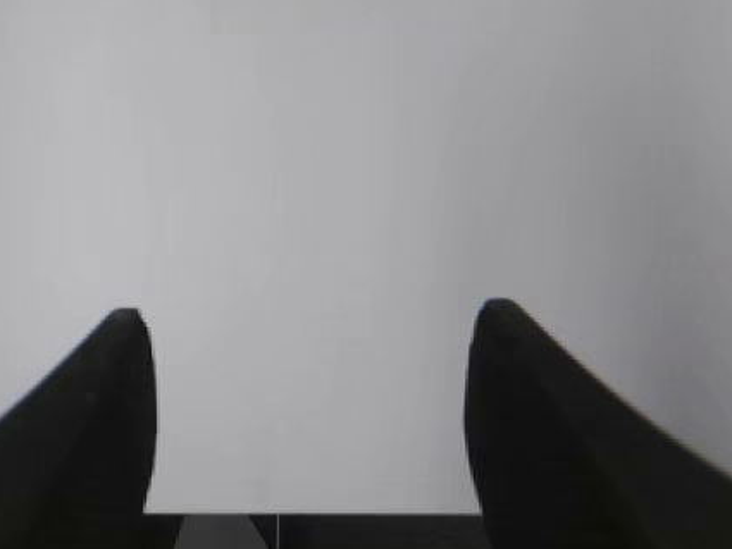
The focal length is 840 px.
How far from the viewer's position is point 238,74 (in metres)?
0.372

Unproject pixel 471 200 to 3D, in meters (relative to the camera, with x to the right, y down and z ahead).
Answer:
(0.048, -0.034, 0.385)

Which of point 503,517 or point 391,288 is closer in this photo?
point 503,517

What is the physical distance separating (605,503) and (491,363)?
0.114 feet

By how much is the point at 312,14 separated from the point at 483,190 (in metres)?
0.111

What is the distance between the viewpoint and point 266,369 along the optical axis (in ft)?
1.282

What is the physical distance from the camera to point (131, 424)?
0.349 ft

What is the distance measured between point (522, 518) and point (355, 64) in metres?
0.299

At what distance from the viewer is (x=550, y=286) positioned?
392 millimetres

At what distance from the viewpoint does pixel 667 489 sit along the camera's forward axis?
7.9 cm

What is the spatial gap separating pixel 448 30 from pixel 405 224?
9.0 centimetres

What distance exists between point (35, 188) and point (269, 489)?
174mm

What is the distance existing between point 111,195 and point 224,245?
0.056m

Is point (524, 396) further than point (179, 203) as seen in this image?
No

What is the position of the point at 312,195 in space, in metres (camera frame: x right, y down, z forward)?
(-0.024, -0.036, 0.381)

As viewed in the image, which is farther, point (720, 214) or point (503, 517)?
point (720, 214)

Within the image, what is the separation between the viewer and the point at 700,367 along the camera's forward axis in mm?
401

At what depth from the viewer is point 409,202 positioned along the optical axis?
15.11 inches

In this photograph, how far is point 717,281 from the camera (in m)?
0.396

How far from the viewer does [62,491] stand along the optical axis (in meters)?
0.081

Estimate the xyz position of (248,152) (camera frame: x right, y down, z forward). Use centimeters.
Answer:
(-5.3, -5.5, 37.7)
